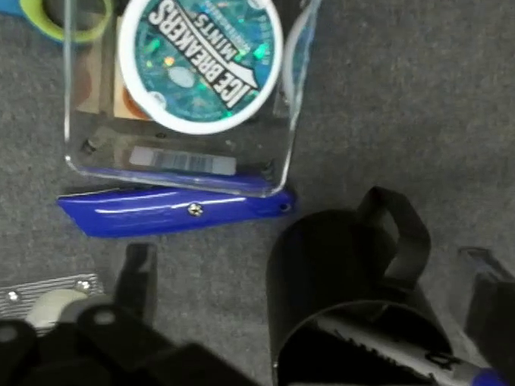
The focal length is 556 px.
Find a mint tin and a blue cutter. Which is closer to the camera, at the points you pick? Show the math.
Mint tin: at (199, 47), depth ≈ 25.8 cm
Blue cutter: at (176, 212), depth ≈ 33.4 cm
Depths: 25.8 < 33.4
Closer: mint tin
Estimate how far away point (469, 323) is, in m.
0.15
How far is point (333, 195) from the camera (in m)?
0.34
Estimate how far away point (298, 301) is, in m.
0.28
